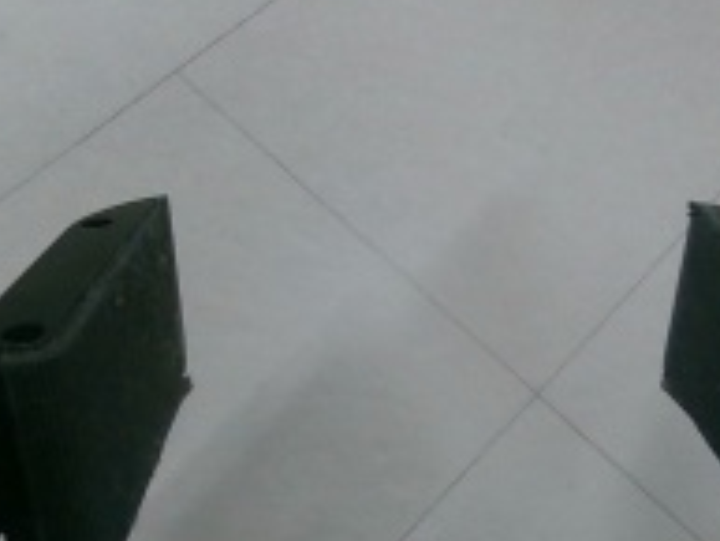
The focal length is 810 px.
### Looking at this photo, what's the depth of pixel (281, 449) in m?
About 0.128 m.

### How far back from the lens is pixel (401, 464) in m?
About 0.128 m.

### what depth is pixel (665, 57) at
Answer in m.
About 0.167 m.

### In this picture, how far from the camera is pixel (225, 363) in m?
About 0.134 m.

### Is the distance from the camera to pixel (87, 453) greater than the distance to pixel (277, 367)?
No.

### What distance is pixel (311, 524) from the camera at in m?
About 0.123 m.

